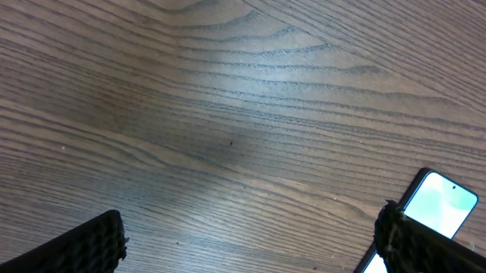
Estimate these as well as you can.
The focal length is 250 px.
1. How deep is the phone relative to the fingertips, in the gripper's pointing direction?
120 millimeters more.
2. In this picture, the phone is left of the gripper or right?
Right, as far as I can tell.
